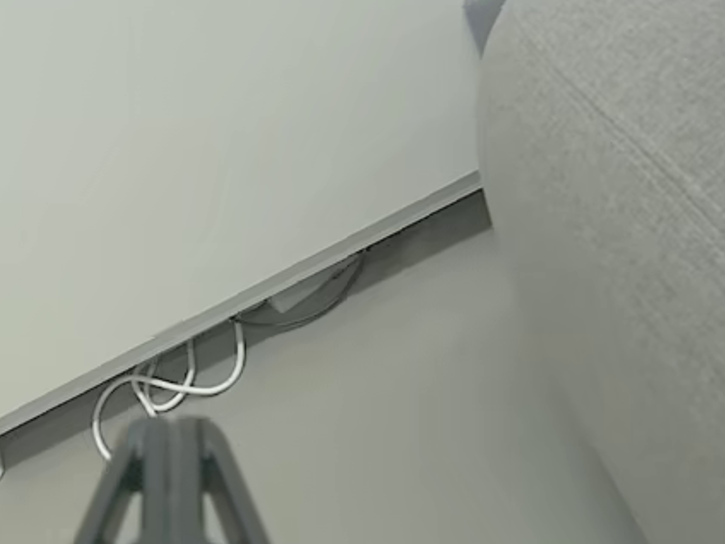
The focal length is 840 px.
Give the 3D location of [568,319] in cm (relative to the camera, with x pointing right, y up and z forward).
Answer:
(9.2, -2.3, 41.2)

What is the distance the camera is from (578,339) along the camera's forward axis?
405mm

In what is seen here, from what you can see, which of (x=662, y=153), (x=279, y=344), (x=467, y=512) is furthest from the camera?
(x=279, y=344)

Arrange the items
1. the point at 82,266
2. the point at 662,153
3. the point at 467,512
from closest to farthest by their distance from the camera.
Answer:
the point at 662,153, the point at 467,512, the point at 82,266

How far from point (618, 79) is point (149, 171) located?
0.490 meters

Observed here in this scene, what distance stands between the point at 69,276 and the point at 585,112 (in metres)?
0.560

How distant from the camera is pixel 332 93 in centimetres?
77.3

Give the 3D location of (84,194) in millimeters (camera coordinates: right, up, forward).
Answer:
(-255, 75, 754)

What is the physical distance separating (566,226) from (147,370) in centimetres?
65.8

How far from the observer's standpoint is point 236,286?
2.779 feet

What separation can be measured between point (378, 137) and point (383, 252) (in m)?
0.174

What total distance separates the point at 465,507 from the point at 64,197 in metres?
0.445

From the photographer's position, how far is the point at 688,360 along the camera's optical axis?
0.291m

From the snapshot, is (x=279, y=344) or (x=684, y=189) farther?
(x=279, y=344)

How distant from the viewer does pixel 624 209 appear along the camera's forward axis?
0.337 meters

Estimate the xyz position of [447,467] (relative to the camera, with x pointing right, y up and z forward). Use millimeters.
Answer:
(67, -159, 689)

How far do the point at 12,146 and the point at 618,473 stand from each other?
555 millimetres

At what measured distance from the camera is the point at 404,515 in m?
0.664

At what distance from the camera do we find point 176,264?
0.817 metres

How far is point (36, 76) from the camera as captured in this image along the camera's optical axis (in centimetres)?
69.0

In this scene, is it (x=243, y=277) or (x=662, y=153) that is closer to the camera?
(x=662, y=153)

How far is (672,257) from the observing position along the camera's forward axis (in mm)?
306

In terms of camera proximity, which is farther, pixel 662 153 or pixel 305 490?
pixel 305 490
